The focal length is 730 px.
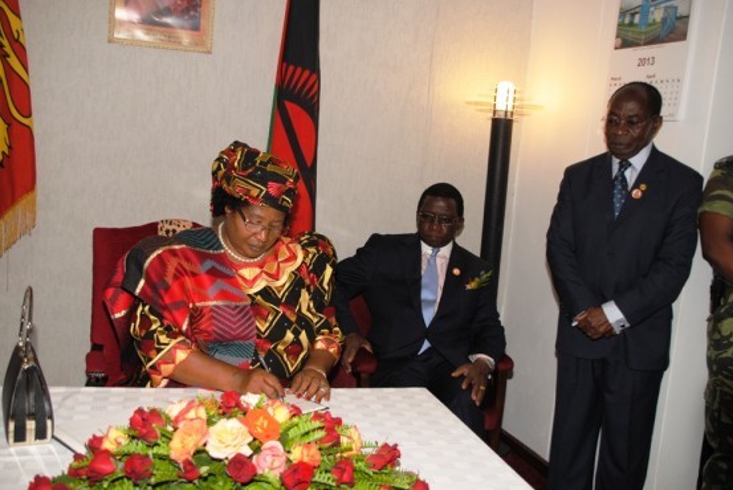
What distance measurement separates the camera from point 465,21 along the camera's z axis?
13.3 feet

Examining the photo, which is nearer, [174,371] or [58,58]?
[174,371]

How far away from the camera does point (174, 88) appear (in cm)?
367

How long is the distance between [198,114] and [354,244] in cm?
109

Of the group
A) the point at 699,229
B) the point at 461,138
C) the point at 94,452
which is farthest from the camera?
the point at 461,138

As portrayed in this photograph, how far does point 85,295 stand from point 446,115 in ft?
7.11

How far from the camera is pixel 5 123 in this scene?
323cm

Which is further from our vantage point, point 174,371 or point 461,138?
point 461,138

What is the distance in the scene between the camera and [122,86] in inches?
142

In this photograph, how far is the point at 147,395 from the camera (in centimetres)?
191

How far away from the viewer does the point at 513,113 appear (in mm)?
3919

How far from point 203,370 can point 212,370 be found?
27 millimetres

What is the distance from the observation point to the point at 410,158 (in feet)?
13.4

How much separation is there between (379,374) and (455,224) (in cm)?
75

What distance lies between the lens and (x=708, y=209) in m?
2.74

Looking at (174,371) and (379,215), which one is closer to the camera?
(174,371)

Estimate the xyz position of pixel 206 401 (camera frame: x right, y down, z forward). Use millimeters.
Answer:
(-311, 305, 1407)

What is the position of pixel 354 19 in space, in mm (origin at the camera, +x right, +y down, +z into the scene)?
(-63, -1195, 3867)

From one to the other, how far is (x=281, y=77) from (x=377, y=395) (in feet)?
6.40

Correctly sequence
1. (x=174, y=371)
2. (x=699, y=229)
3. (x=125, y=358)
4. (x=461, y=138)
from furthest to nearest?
(x=461, y=138), (x=699, y=229), (x=125, y=358), (x=174, y=371)

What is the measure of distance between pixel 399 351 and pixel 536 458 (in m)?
1.20

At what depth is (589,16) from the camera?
143 inches

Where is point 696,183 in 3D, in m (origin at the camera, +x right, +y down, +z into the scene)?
(1.27, -0.24, 2.84)
